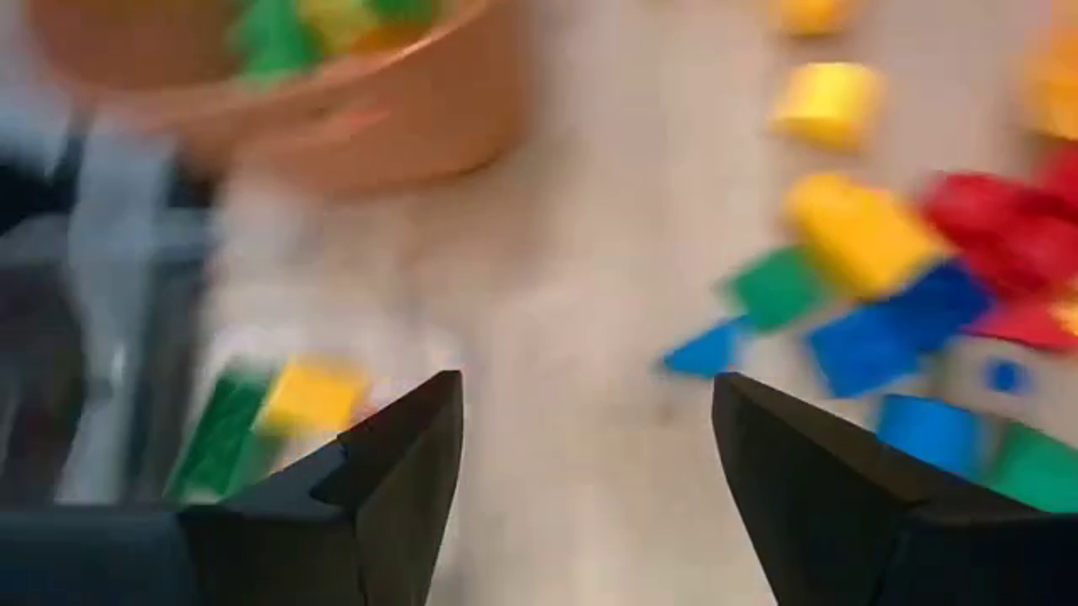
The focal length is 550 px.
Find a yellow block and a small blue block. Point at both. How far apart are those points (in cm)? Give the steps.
Yellow block: at (829, 108), depth ≈ 24.5 cm
Small blue block: at (937, 431), depth ≈ 21.4 cm
Gap in the image plane ≈ 14.2 cm
Depth gap = 24.5 - 21.4 = 3.1 cm
Total distance = √(gap in the image plane² + depth gap²) = √(14.2² + 3.1²) = 14.5 cm
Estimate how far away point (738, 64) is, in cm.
27.7
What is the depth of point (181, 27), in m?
0.260
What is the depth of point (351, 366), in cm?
27.7
